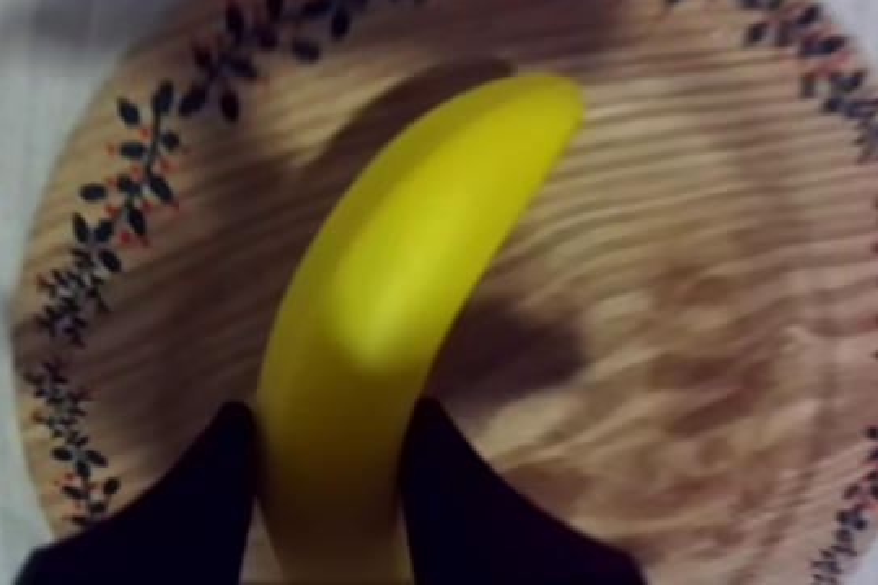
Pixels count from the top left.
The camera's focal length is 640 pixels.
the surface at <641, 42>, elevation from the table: 0.00 m
